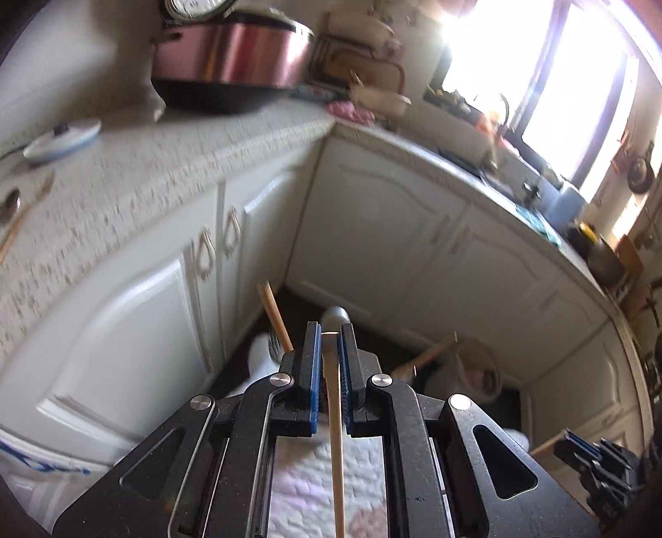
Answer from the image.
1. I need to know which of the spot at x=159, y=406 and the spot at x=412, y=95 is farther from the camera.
The spot at x=412, y=95.
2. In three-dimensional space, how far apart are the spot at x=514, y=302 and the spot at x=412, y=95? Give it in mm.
977 millimetres.
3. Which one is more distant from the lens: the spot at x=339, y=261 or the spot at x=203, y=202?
The spot at x=339, y=261.
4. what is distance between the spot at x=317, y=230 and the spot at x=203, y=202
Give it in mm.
579 millimetres.
